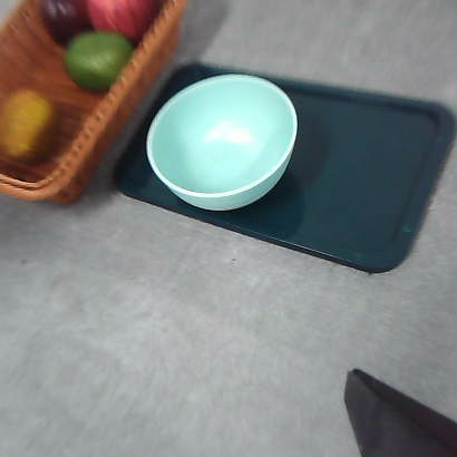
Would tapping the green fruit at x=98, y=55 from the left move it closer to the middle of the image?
yes
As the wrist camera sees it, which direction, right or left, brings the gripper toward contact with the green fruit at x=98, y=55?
left
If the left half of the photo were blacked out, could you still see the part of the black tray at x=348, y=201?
yes
